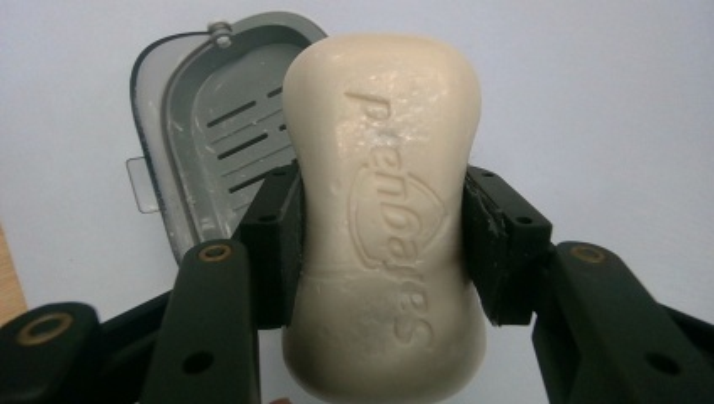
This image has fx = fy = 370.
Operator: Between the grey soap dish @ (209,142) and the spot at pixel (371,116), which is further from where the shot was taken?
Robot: The grey soap dish @ (209,142)
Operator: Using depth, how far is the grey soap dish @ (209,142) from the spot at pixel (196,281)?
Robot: 114 mm
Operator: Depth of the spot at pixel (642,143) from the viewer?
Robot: 206 mm
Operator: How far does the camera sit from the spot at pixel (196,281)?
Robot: 63 mm
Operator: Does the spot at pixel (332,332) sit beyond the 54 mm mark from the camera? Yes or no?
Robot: Yes
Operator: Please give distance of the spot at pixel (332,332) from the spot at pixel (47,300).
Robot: 165 mm
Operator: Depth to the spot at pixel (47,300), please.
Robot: 167 mm
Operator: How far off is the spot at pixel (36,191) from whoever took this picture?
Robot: 175 mm
